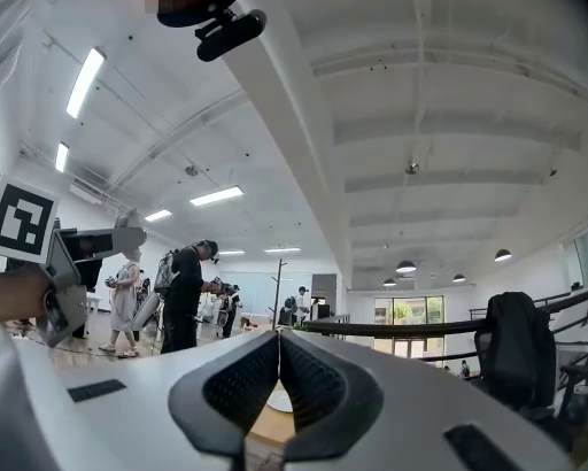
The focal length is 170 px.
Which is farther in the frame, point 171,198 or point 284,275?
point 284,275

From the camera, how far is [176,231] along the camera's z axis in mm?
6388

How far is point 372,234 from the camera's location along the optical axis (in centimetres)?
571.7

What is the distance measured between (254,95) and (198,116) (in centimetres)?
199.4

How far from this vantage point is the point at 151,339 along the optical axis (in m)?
2.760

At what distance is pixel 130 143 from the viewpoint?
2374mm

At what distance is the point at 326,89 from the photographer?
203.3 centimetres

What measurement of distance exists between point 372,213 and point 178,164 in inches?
202.92

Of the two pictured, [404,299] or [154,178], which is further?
[404,299]

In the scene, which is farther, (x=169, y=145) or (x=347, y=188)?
(x=347, y=188)

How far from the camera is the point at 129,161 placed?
109.10 inches

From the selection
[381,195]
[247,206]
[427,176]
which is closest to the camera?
[427,176]

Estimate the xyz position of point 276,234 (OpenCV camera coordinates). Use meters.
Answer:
(-0.689, -0.026, 6.727)

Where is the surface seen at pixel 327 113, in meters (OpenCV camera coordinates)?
(0.550, -1.888, 2.406)

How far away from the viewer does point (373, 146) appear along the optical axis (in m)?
2.909

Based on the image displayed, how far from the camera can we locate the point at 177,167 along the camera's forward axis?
11.189 feet

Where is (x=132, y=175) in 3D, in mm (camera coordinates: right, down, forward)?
(-3933, -1584, 3170)

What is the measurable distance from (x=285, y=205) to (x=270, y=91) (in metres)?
4.029

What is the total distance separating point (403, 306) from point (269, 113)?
339.95 inches

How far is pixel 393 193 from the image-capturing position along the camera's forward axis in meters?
3.981

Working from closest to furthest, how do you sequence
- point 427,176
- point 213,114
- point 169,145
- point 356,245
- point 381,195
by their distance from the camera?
point 213,114 < point 169,145 < point 427,176 < point 381,195 < point 356,245

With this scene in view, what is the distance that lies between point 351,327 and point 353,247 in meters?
5.835

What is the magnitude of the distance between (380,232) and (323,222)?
4150 mm
